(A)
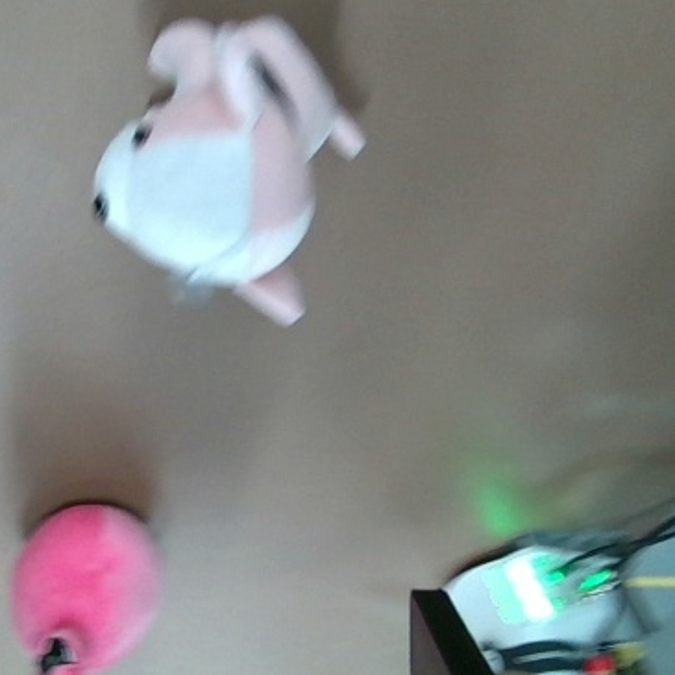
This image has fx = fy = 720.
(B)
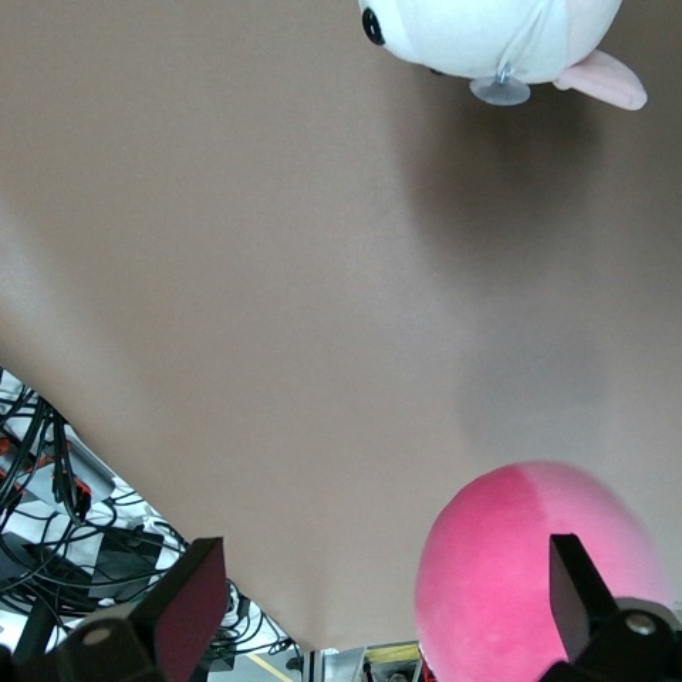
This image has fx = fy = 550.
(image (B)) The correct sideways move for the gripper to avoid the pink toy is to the left.
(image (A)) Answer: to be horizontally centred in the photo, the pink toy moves right.
